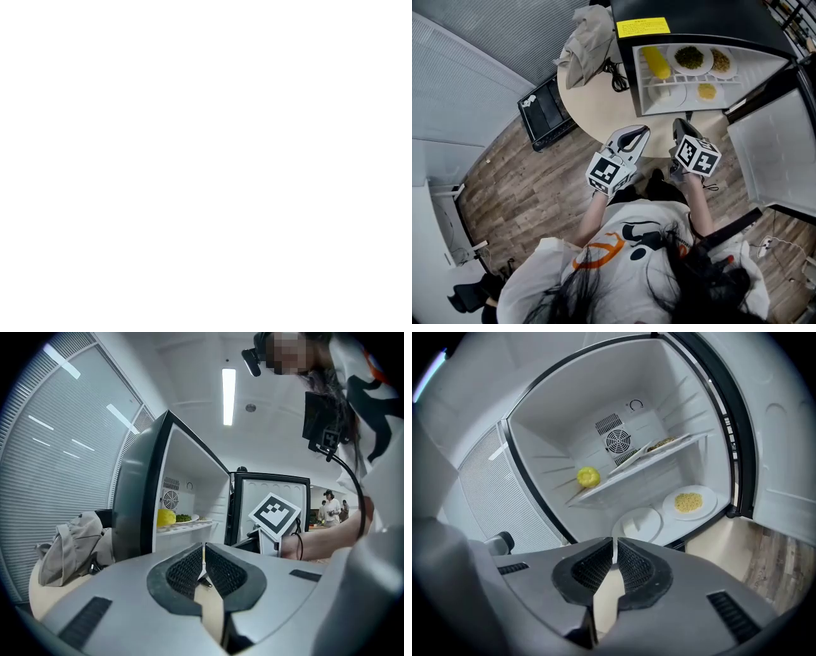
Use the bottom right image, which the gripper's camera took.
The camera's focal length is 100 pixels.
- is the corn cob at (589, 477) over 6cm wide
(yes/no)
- no
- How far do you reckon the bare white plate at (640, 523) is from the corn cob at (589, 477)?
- 19.6cm
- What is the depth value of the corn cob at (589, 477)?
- 19.5cm
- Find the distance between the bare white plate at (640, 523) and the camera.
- 27.3cm
